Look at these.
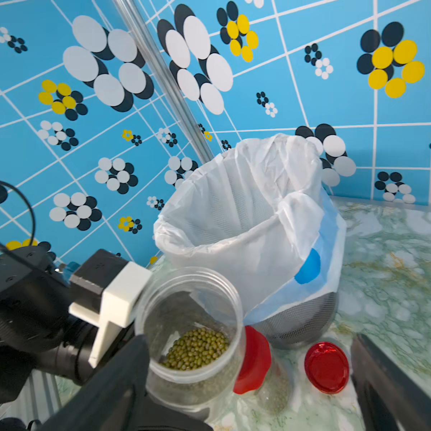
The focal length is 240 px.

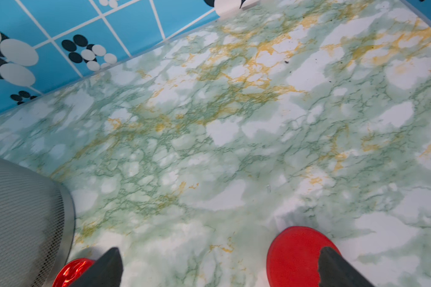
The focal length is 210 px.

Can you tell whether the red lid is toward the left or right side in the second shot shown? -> right
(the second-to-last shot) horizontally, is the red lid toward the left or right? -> right
